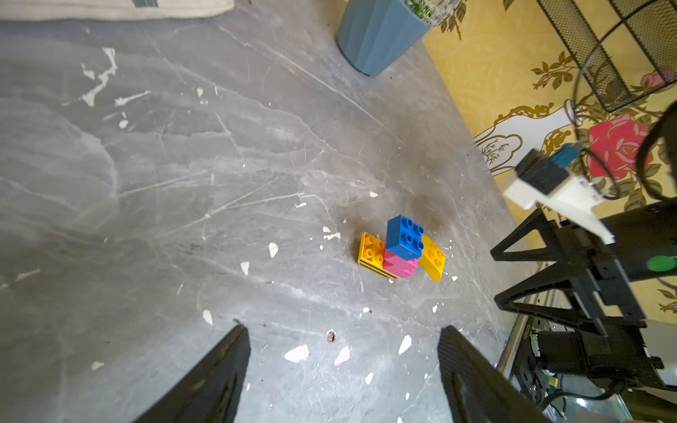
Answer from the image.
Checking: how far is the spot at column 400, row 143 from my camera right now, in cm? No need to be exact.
43 cm
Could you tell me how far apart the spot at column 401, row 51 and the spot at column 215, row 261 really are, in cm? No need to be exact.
41 cm
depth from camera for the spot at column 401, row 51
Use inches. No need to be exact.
16 in
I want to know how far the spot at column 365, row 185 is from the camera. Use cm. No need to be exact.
33 cm
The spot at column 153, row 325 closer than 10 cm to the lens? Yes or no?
no
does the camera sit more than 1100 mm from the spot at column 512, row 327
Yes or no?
no
